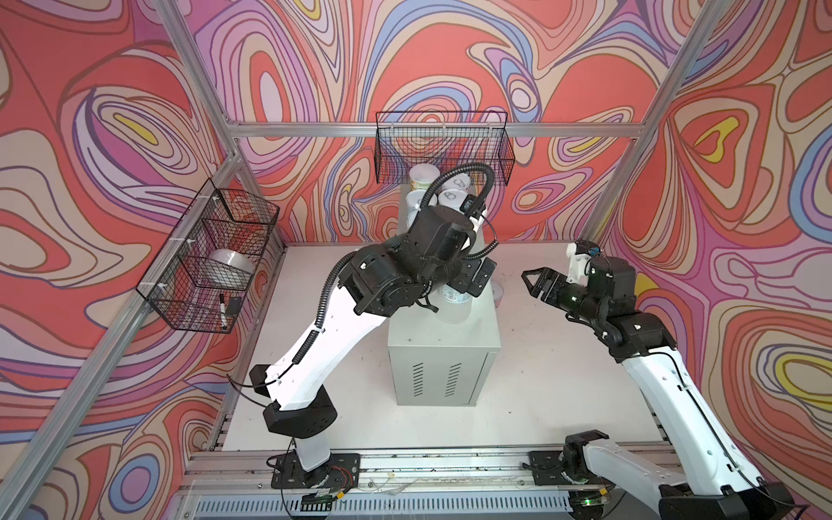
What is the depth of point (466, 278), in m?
0.51
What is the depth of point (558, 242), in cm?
128.8
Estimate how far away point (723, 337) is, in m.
0.70
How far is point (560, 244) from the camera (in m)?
1.28
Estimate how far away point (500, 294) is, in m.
1.02
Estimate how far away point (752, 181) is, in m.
0.64
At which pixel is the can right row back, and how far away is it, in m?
(498, 290), 1.025 m
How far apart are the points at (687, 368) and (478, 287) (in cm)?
67.5
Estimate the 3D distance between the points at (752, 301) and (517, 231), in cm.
71.6
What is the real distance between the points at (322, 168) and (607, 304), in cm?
90.2
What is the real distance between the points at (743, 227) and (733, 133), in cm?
20.6
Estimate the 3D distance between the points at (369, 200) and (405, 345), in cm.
69.1
